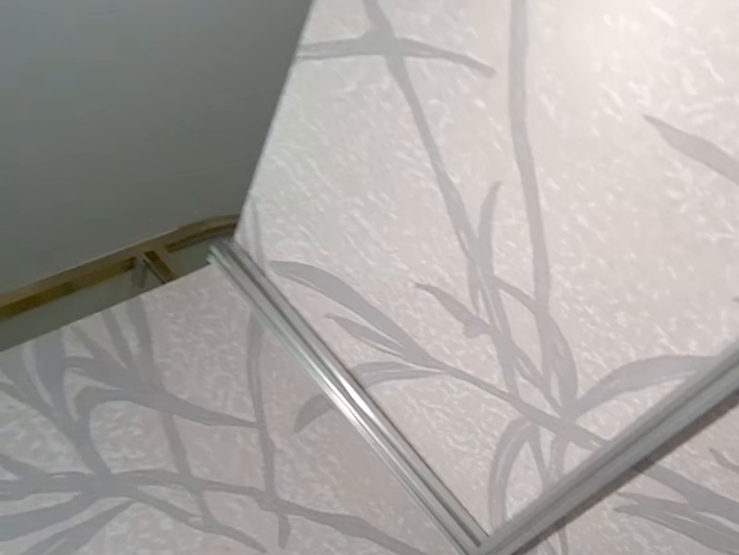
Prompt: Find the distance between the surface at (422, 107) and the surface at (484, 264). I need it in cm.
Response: 16.7 cm.

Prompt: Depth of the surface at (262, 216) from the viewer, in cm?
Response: 98.8 cm.

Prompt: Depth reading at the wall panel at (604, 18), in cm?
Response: 56.5 cm.

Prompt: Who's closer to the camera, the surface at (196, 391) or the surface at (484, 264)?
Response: The surface at (484, 264).

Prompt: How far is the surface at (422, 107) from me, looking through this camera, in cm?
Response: 73.3 cm.

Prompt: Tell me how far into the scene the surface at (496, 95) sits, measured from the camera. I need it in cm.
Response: 66.5 cm.

